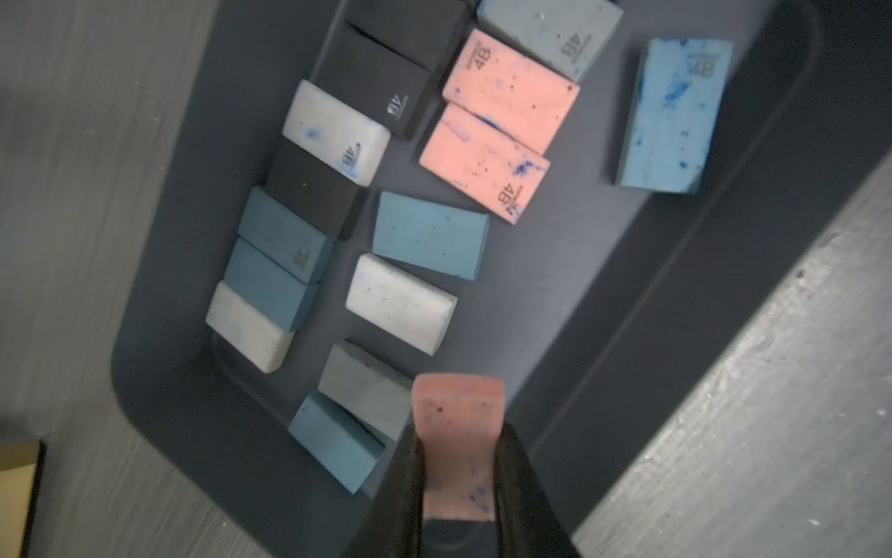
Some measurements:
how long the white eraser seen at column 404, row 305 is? 1.8 in.
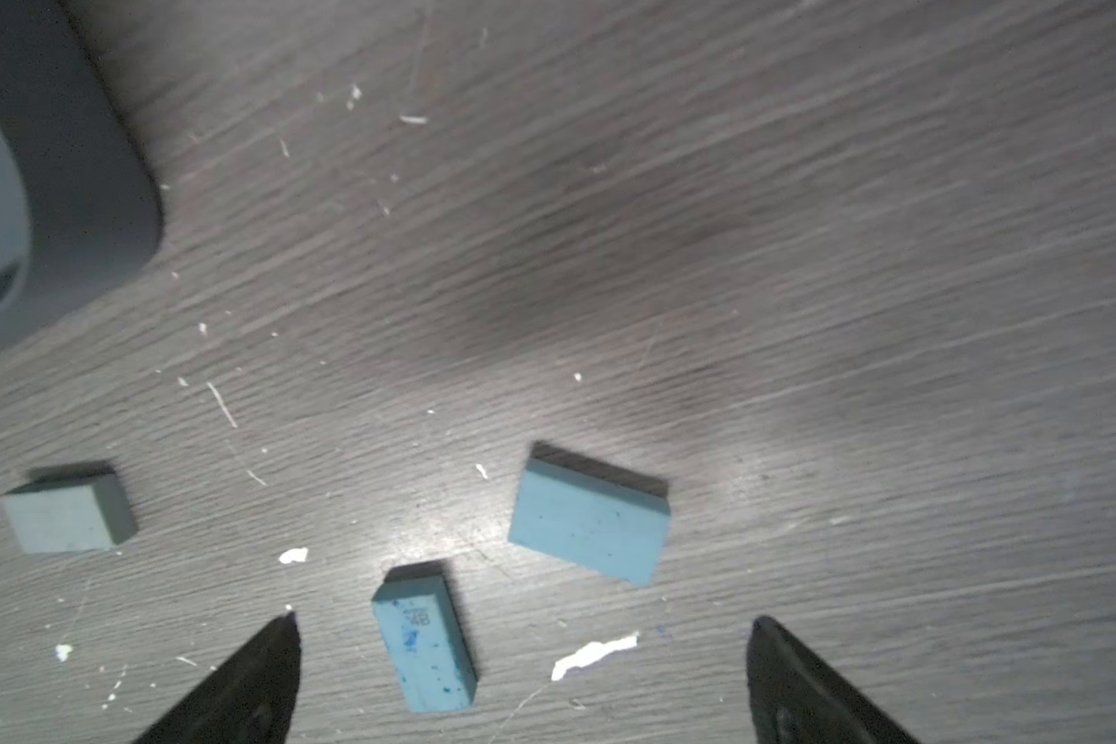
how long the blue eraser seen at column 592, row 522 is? 1.7 in.
